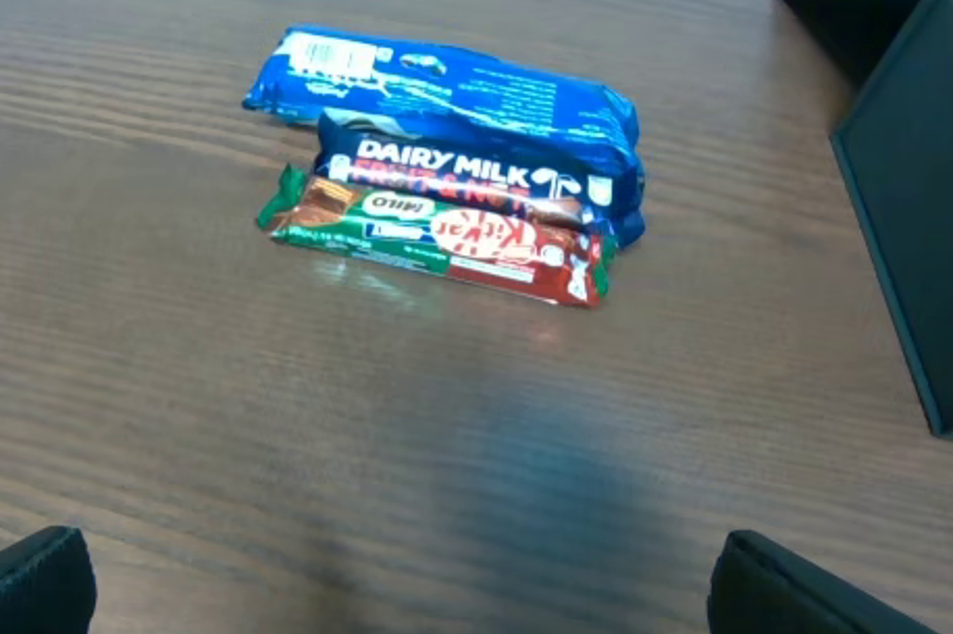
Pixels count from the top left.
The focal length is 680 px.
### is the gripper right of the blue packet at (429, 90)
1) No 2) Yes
1

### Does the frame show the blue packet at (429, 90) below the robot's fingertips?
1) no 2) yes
1

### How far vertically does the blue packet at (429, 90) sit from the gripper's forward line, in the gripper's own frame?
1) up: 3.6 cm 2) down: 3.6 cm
1

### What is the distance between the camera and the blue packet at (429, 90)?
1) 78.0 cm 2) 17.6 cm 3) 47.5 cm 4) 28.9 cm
4

